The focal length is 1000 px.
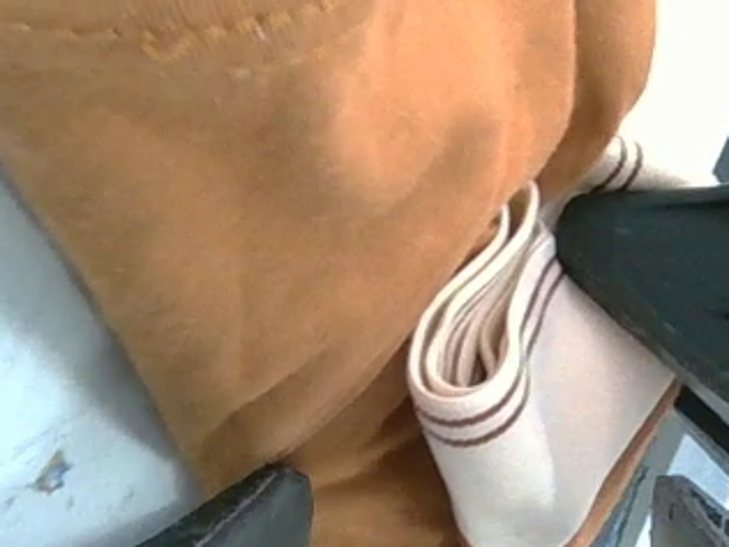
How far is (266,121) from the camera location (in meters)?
0.101

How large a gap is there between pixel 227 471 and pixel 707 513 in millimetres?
64

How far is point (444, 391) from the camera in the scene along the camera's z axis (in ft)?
0.483

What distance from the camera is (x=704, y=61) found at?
0.909 ft

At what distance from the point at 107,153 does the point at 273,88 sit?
0.053 ft

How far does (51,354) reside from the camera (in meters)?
0.108

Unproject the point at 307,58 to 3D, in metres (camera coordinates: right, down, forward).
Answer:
(-0.005, -0.020, 0.098)

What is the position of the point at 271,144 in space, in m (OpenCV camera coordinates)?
(-0.009, -0.013, 0.105)

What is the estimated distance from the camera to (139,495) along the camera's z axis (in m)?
0.128

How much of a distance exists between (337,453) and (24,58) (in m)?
0.085

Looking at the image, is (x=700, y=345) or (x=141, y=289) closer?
(x=141, y=289)

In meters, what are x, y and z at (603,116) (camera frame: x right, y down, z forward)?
(0.039, -0.025, 0.162)

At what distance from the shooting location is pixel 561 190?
0.173 meters

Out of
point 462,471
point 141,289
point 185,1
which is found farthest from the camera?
point 462,471

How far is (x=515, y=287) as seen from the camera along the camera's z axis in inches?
6.32

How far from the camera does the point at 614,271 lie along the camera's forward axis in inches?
6.72

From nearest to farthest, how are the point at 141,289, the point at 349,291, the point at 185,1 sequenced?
1. the point at 185,1
2. the point at 141,289
3. the point at 349,291

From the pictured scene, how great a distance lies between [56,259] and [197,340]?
0.064ft

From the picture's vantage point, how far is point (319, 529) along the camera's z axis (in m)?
0.160

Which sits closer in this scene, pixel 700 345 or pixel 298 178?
pixel 298 178

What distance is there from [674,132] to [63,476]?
0.693 feet

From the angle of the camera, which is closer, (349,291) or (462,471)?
(349,291)

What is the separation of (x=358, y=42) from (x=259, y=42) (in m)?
0.013
